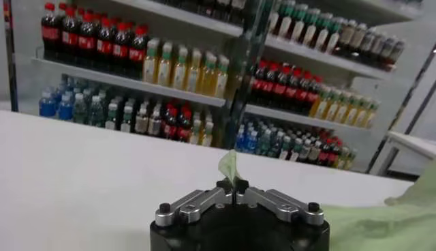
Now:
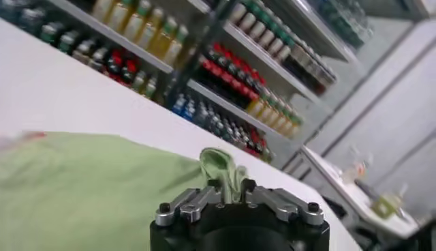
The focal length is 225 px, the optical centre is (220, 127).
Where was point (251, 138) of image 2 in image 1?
[323, 141]
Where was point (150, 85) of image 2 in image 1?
[208, 123]
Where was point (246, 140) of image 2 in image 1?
[319, 145]
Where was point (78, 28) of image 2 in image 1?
[131, 95]
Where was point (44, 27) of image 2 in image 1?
[109, 106]
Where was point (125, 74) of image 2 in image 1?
[183, 121]
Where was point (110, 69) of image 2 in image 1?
[169, 122]
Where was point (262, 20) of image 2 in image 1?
[301, 19]
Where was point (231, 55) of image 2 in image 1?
[278, 65]
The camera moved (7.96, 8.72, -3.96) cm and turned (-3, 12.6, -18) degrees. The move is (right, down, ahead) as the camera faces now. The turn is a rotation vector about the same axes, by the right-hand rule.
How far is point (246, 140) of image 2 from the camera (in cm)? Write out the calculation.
Match in image 1: (319, 145)
Lens distortion: small
With the camera's turn undone = (319, 145) rotated by (3, -12.6, 18) degrees = (257, 153)
Shift in y = 153 - 140 = 13 px
Pixels from centre = 153 - 127 = 26 px
Depth = (focal length · move down - pixels from centre · move ahead) / shift = (225 · 8.72 - 26 · (-3.96)) / 13 = (1962 - (-102.96)) / 13 = 2064.96 / 13 = 158.8 cm
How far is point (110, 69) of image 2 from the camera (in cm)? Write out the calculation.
Match in image 1: (169, 122)
Lens distortion: small
With the camera's turn undone = (169, 122) rotated by (3, -12.6, 18) degrees = (120, 85)
Shift in y = 85 - 69 = 16 px
Pixels from centre = 85 - 127 = -42 px
Depth = (focal length · move down - pixels from centre · move ahead) / shift = (225 · 8.72 - (-42) · (-3.96)) / 16 = (1962 - 166.32) / 16 = 1795.68 / 16 = 112.2 cm
